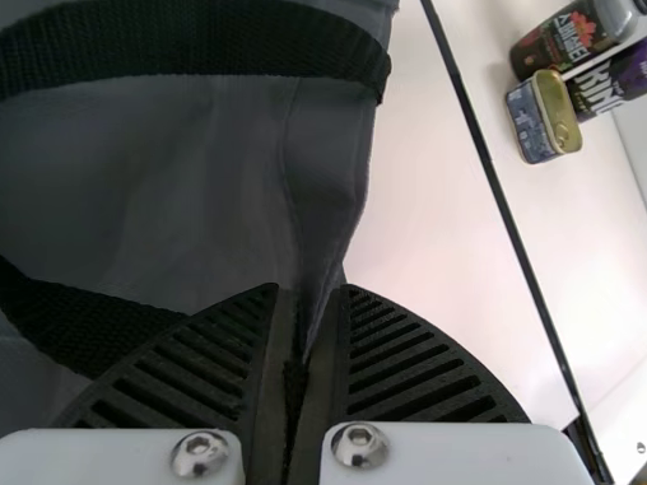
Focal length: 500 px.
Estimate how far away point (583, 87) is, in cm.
56.0
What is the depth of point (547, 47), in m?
0.56
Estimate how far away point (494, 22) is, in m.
0.61
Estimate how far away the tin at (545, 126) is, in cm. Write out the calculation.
Actual size ≈ 9.3 cm
Opposite edges: (530, 78), (556, 157)
Size in pixels = sqrt((556 - 530)^2 + (157 - 78)^2) = 83 px
Distance from the camera = focal length * actual size / size in pixels = 500 * 9.3 / 83 = 56.0 cm
